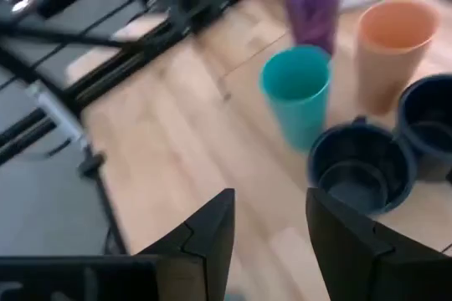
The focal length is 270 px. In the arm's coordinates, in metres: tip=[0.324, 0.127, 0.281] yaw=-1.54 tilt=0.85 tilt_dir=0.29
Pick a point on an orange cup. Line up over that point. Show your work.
Orange cup: at (395, 42)
Where the gripper would land: (319, 259)
Gap right in the picture ~ 0.123 m
Gap up in the picture ~ 0.234 m
Picture right, in the arm's axes = (cos(yaw), sin(yaw)) = (cos(-1.54), sin(-1.54)) = (0.031, -1.000)
Picture up, in the arm's axes = (-sin(yaw), cos(yaw)) = (1.000, 0.031)
Move = gap right * picture right + gap up * picture up = 0.123 * (0.031, -1.000) + 0.234 * (1.000, 0.031) = (0.238, -0.116) m
New position = tip + move = (0.324, 0.127) + (0.238, -0.116) = (0.562, 0.011) m
Length of the move = sqrt(0.238**2 + (-0.116)**2) = 0.265 m
Lined up already (within 0.02 m)? 0.265 >= 0.02, so no
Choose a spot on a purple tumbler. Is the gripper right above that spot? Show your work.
Purple tumbler: at (312, 20)
Where the gripper would land: (319, 259)
Gap right in the picture ~ 0.030 m, after correcting for the viewing angle (in raw pixels, the point is left of the landing spot)
Gap up in the picture ~ 0.287 m
Picture right, in the arm's axes = (cos(yaw), sin(yaw)) = (cos(-1.54), sin(-1.54)) = (0.031, -1.000)
Picture up, in the arm's axes = (-sin(yaw), cos(yaw)) = (1.000, 0.031)
Move = gap right * picture right + gap up * picture up = 0.030 * (0.031, -1.000) + 0.287 * (1.000, 0.031) = (0.288, -0.021) m
New position = tip + move = (0.324, 0.127) + (0.288, -0.021) = (0.612, 0.106) m
Length of the move = sqrt(0.288**2 + (-0.021)**2) = 0.289 m
Lined up (within 0.02 m)? 0.289 >= 0.02, so no
